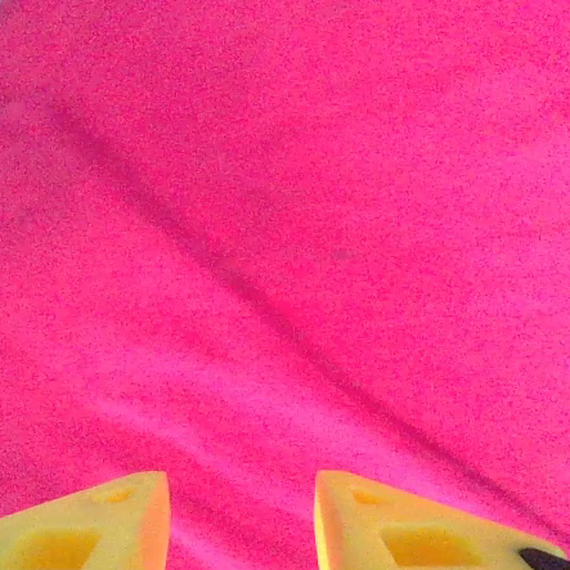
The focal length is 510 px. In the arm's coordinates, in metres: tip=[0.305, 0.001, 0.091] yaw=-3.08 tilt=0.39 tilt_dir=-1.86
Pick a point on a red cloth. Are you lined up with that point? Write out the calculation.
Red cloth: at (241, 247)
Going straight down, the gripper lands at: (208, 397)
Gap right in the image ≈ 0.011 m
Gap up in the image ≈ 0.049 m
Image right, in the arm's axes = (cos(yaw), sin(yaw)) = (cos(-3.08), sin(-3.08)) = (-0.998, -0.062)
Image up, in the arm's axes = (-sin(yaw), cos(yaw)) = (0.062, -0.998)
Move = gap right × image right + gap up × image up = 0.011 × (-0.998, -0.062) + 0.049 × (0.062, -0.998) = (-0.008, -0.050) m
Target = tip + move = (0.305, 0.001) + (-0.008, -0.050) = (0.297, -0.049) m
Distance to move = √((-0.008)² + (-0.050)²) = 0.051 m
Lined up (within 0.02 m)? 0.051 ≥ 0.02, so no
